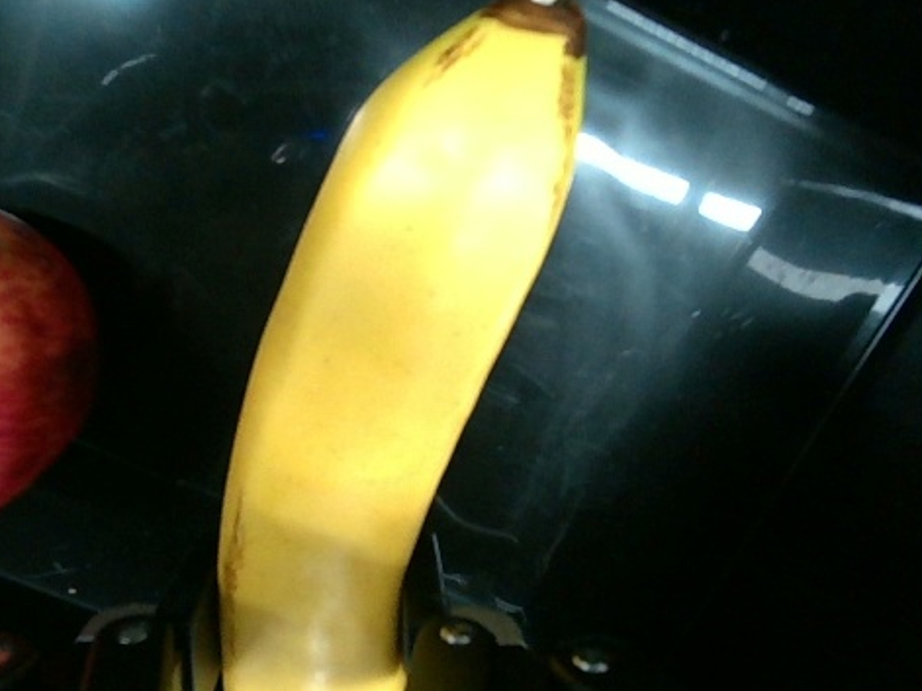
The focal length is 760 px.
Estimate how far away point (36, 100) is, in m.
0.192
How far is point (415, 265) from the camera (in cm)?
11.3
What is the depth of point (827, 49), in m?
0.184
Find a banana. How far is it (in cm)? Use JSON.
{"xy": [429, 228], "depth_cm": 11.2}
